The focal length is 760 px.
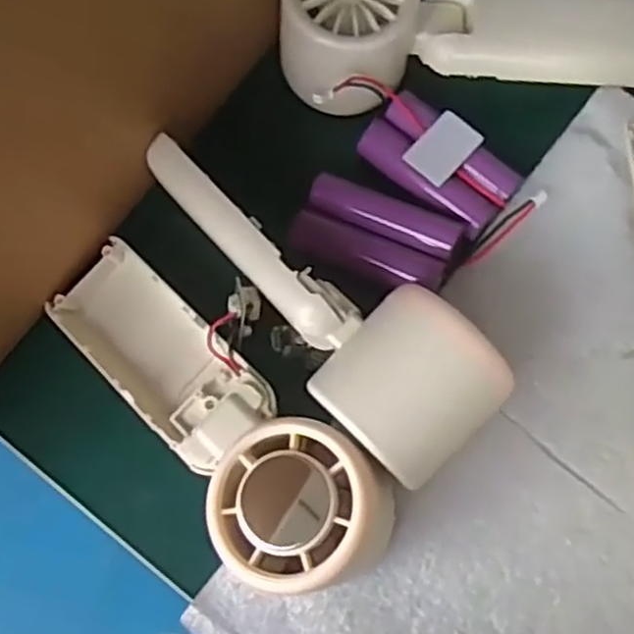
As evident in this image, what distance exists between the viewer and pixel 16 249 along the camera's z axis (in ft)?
0.876

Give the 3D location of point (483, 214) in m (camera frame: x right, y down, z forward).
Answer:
(0.070, -0.043, 0.315)

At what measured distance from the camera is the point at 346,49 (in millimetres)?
294

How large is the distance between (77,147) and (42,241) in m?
0.039

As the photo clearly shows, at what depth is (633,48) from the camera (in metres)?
0.317

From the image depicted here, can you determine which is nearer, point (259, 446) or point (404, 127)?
point (259, 446)

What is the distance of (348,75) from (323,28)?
0.066ft

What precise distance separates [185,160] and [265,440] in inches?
4.55

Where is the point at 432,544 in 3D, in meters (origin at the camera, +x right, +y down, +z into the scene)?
(0.044, 0.087, 0.289)

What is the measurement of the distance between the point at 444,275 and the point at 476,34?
0.101 m

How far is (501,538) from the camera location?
0.288 metres

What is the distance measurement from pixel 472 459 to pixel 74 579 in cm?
89.1

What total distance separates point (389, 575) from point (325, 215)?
146mm

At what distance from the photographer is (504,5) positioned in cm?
31.5

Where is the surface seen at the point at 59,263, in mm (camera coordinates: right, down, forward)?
(-101, -21, 299)

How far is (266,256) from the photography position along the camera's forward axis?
0.912 ft

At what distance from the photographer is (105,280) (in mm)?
320

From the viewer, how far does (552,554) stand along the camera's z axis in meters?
0.286

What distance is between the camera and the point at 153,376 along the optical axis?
30.7cm
